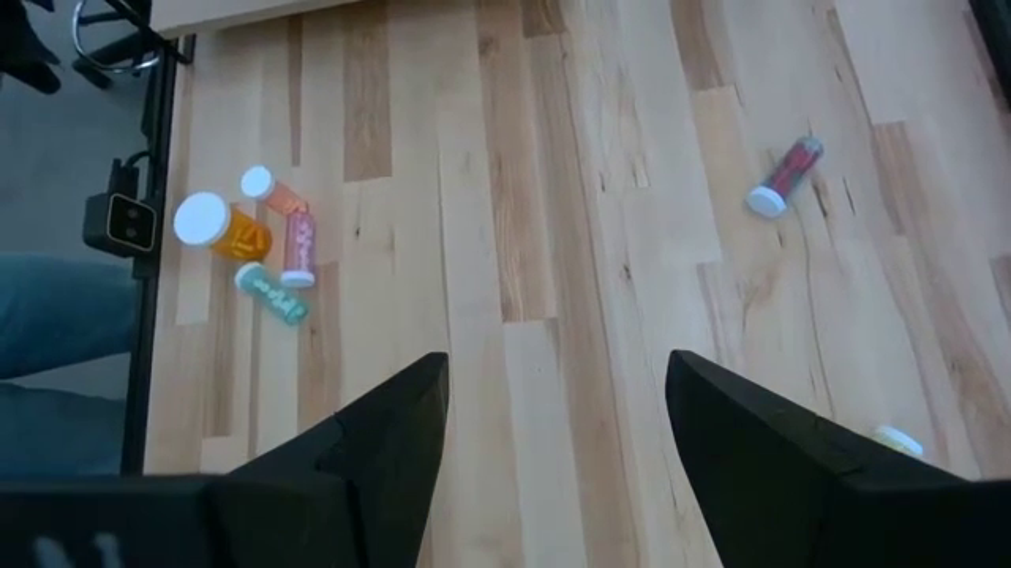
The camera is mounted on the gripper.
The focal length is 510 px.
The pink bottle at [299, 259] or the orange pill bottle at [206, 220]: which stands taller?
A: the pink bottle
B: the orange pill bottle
B
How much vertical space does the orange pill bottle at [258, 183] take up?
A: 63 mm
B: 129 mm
A
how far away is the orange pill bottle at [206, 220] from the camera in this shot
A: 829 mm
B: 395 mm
B
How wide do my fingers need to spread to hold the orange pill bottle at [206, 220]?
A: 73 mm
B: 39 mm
B
